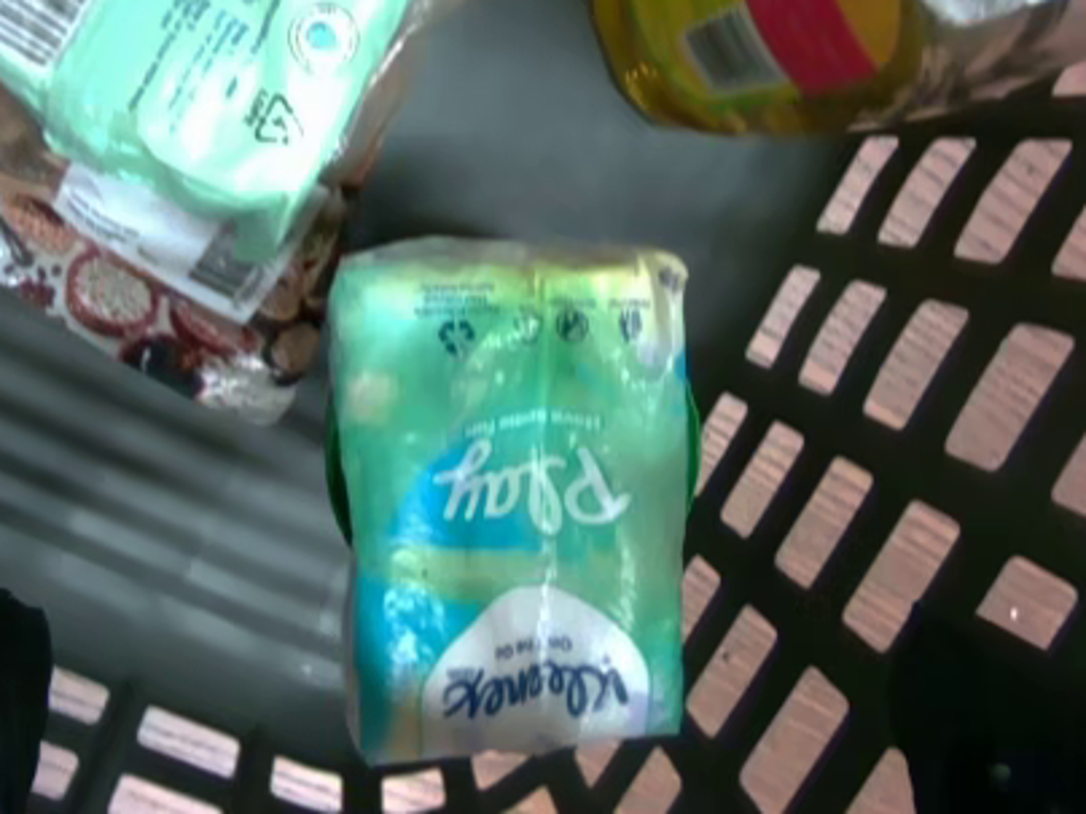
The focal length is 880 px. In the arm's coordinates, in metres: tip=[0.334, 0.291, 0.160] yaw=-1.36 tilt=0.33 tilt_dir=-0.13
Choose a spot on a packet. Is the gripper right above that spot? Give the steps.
Packet: pixel (506, 342)
Spot straight below the gripper: (422, 545)
Error right in the picture ≈ 0.010 m
Error up in the picture ≈ 0.028 m
Picture right, in the arm's axes = (cos(yaw), sin(yaw)) = (cos(-1.36), sin(-1.36)) = (0.209, -0.978)
Picture up, in the arm's axes = (-sin(yaw), cos(yaw)) = (0.978, 0.209)
Move = error right × picture right + error up × picture up = 0.010 × (0.209, -0.978) + 0.028 × (0.978, 0.209) = (0.029, -0.004) m
New position = tip + move = (0.334, 0.291) + (0.029, -0.004) = (0.363, 0.287) m
Distance to move = √(0.029² + (-0.004)²) = 0.029 m
Lined up (within 0.02 m)? 0.029 ≥ 0.02, so no
